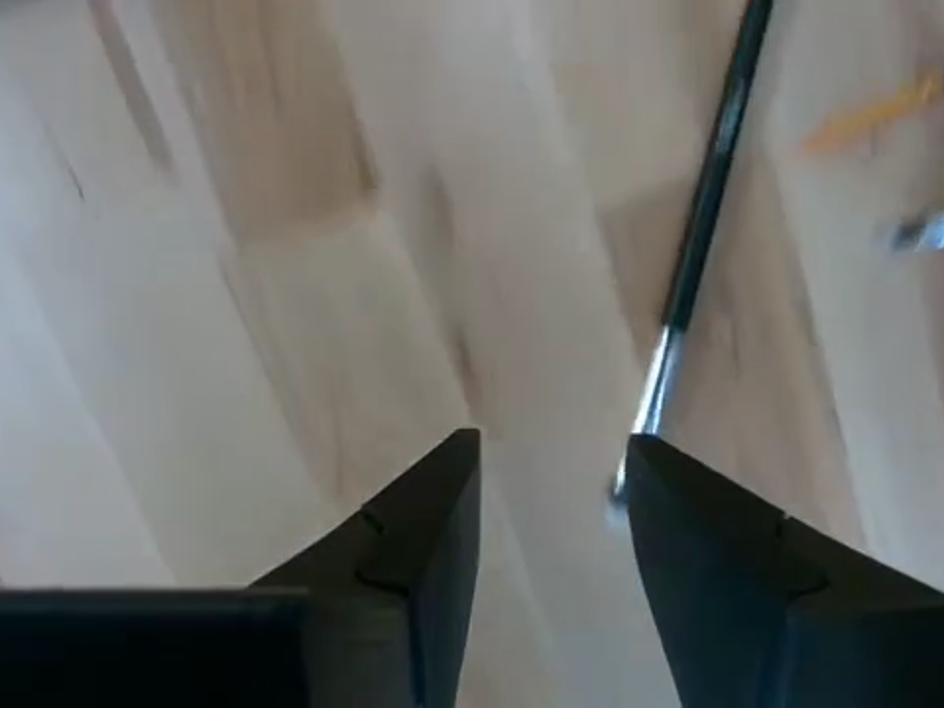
Q: The thin black paintbrush at <742, 69>: left or right of the hand? Format: JSON
A: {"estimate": "right"}
Q: Up or down from the gripper's aim in the wrist cam: how far to the thin black paintbrush at <742, 69> (centimetres)? Roughly is fine. Format: JSON Use signs: + is down.
A: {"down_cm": -7}
Q: The thin black paintbrush at <742, 69> — how far ahead of the fingertips along the approach axis (centimetres)? Roughly is fine. Format: JSON
A: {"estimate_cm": 6}
